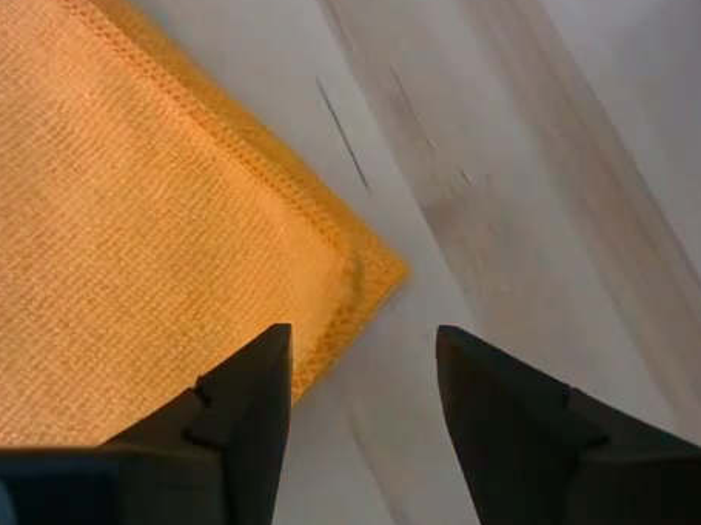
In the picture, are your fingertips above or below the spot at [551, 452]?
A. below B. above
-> B. above
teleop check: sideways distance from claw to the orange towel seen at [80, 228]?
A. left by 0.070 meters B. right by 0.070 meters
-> A. left by 0.070 meters
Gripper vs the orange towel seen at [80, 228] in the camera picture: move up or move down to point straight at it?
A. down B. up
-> B. up
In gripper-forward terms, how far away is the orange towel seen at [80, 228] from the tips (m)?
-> 0.022 meters
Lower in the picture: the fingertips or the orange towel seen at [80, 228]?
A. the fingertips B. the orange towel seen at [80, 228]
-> A. the fingertips
